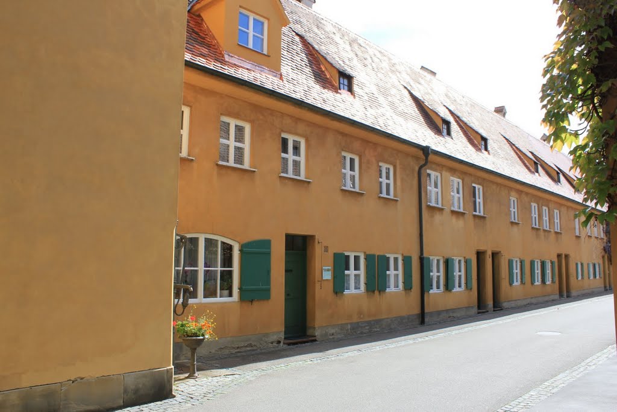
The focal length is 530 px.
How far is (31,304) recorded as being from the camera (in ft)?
20.6

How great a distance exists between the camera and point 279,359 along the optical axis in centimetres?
1050

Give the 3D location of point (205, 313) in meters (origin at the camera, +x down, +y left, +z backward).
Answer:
(2.14, 2.03, -10.48)

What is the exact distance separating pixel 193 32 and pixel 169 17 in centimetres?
411

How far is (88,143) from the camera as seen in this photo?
7.03 meters

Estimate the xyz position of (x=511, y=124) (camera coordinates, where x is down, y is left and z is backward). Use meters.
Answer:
(-5.32, -13.31, -34.66)

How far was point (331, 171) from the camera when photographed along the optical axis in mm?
13961

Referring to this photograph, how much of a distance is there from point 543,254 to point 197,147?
23.0m

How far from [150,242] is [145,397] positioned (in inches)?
82.6

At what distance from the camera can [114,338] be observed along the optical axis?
22.7 ft

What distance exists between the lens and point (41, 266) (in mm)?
6402

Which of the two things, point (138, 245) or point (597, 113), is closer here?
point (597, 113)

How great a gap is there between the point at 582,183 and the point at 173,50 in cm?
638

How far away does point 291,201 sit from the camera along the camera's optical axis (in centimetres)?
1271

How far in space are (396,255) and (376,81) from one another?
6.54 m

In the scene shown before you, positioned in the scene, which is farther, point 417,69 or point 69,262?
point 417,69

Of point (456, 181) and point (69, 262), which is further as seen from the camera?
point (456, 181)

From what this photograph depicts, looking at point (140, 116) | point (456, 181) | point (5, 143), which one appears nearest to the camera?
point (5, 143)

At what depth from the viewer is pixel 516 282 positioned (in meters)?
24.5

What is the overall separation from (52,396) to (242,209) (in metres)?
5.84

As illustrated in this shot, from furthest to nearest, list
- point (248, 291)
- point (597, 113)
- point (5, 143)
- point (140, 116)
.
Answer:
point (248, 291) → point (140, 116) → point (5, 143) → point (597, 113)

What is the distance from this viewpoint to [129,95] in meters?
7.52

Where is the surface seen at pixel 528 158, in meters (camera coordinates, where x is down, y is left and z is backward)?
(-2.61, -12.04, -29.02)
